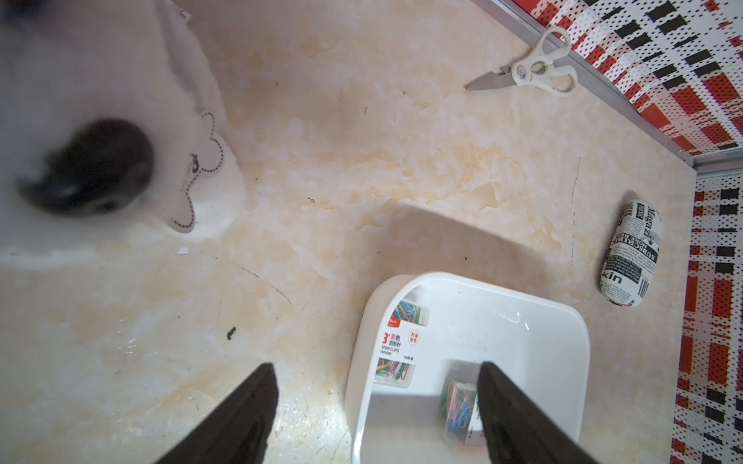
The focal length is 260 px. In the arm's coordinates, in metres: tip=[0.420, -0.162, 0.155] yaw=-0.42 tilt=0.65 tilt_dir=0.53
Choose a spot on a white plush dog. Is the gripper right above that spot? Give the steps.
White plush dog: at (109, 86)
Spot straight below the gripper: (309, 299)
Gap right in the picture ~ -0.066 m
Gap up in the picture ~ 0.074 m
Picture right, in the arm's axes = (cos(yaw), sin(yaw)) = (cos(-0.42), sin(-0.42)) = (0.913, -0.408)
Picture up, in the arm's axes = (-sin(yaw), cos(yaw)) = (0.408, 0.913)
Move = gap right * picture right + gap up * picture up = -0.066 * (0.913, -0.408) + 0.074 * (0.408, 0.913) = (-0.030, 0.094) m
Goal = tip + move = (0.420, -0.162) + (-0.030, 0.094) = (0.390, -0.068) m
Distance to move = sqrt((-0.030)**2 + 0.094**2) = 0.099 m
Lined up (within 0.02 m)? 0.099 >= 0.02, so no
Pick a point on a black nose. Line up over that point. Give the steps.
Black nose: at (99, 173)
Spot straight below the gripper: (309, 299)
Gap right in the picture ~ -0.069 m
Gap up in the picture ~ 0.059 m
Picture right, in the arm's axes = (cos(yaw), sin(yaw)) = (cos(-0.42), sin(-0.42)) = (0.913, -0.408)
Picture up, in the arm's axes = (-sin(yaw), cos(yaw)) = (0.408, 0.913)
Move = gap right * picture right + gap up * picture up = -0.069 * (0.913, -0.408) + 0.059 * (0.408, 0.913) = (-0.039, 0.082) m
Goal = tip + move = (0.420, -0.162) + (-0.039, 0.082) = (0.381, -0.080) m
Distance to move = sqrt((-0.039)**2 + 0.082**2) = 0.091 m
Lined up already (within 0.02 m)? 0.091 >= 0.02, so no
